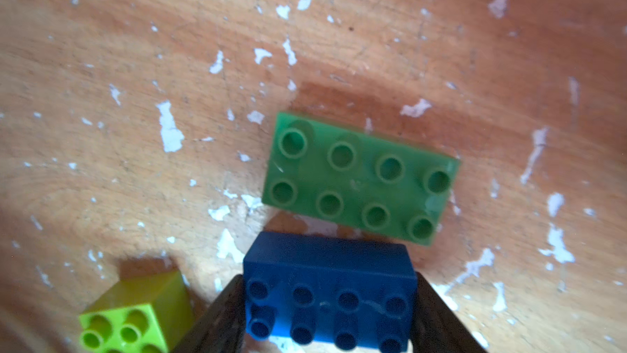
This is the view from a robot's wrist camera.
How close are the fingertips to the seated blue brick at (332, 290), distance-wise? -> 0.009 meters
